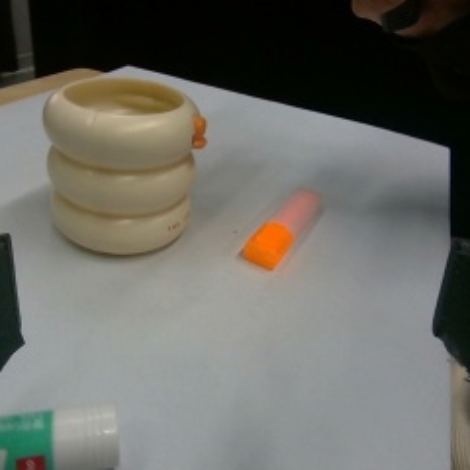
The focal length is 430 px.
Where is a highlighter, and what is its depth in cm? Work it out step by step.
Location: (271, 241)
Opposite edges: (271, 218), (295, 237)
Span in pixels = √((295 − 271)² + (237 − 218)²) = 31 px
Actual span ≈ 2.4 cm
Depth = focal length × actual span / span in pixels = 430 × 2.4 / 31 = 33.3 cm
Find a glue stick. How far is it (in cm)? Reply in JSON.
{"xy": [63, 439], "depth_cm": 16.4}
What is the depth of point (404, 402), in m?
0.222
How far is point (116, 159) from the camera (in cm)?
24.9
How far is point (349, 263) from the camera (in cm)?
32.0
